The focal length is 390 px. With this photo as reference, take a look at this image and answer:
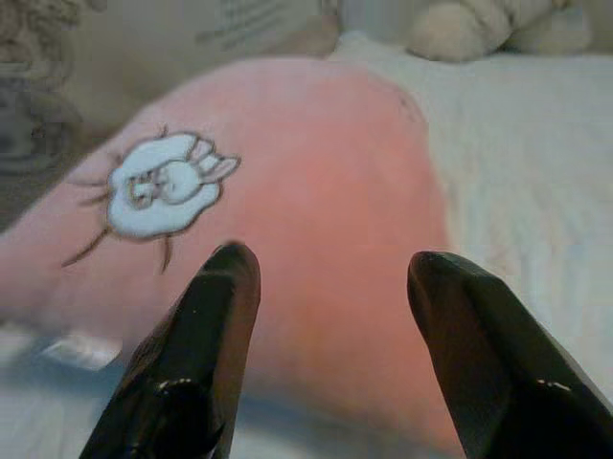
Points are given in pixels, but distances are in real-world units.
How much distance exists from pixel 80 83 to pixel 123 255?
259 millimetres

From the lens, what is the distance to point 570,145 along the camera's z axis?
555 millimetres

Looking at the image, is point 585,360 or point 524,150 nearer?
point 585,360

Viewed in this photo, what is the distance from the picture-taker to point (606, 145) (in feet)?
1.821

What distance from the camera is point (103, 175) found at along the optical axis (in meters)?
0.223

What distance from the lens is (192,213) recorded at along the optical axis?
7.84 inches

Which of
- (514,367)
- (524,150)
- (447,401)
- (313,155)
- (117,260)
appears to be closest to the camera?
(514,367)

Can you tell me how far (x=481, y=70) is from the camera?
0.843 m

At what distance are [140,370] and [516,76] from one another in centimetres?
95.7

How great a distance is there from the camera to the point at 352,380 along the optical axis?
0.557 ft

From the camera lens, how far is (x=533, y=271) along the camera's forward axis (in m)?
0.347

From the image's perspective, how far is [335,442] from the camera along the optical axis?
0.754 ft

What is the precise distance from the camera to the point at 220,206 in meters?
0.202

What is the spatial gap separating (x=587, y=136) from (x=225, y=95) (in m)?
0.559

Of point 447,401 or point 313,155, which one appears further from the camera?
point 313,155

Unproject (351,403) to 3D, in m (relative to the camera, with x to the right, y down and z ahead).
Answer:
(0.020, 0.077, 0.172)

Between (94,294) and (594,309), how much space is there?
1.176 ft

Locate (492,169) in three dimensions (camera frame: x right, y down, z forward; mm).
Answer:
(239, -77, 496)

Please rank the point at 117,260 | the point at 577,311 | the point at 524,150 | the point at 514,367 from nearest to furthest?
1. the point at 514,367
2. the point at 117,260
3. the point at 577,311
4. the point at 524,150

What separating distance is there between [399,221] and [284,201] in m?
0.065

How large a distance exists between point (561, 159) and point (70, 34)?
58.9 cm

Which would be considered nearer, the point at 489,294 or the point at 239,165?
the point at 489,294

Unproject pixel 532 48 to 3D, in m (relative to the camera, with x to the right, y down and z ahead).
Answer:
(0.568, -0.457, 0.969)
